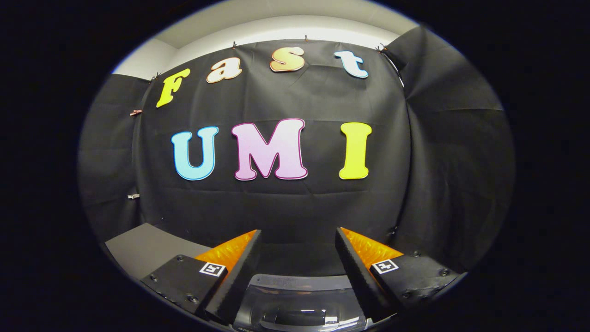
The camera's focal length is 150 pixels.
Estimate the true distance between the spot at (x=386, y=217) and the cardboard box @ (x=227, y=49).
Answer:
Not in this picture.
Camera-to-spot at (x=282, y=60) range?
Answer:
658 mm.
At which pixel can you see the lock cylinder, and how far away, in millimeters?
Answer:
Not in the image.
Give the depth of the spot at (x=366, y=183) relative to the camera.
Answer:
710 mm.
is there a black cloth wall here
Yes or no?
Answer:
Yes.
